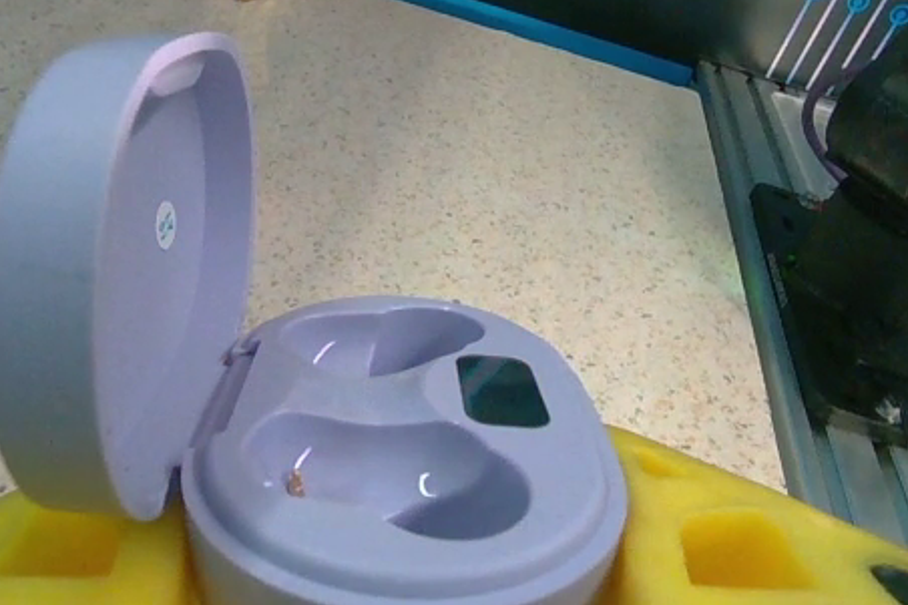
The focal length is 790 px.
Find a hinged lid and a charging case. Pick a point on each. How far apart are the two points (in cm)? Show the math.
Hinged lid: pixel (105, 356), depth: about 5.1 cm
Charging case: pixel (390, 471), depth: about 7.1 cm
Gap in the image plane: about 2.4 cm
Depth gap = 7.1 - 5.1 = 2.0 cm
Total distance = sqrt(gap in the image plane^2 + depth gap^2) = sqrt(2.4^2 + 2.0^2) = 3.1 cm
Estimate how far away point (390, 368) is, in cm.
9.1
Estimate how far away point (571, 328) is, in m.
0.374
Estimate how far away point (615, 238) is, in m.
0.444
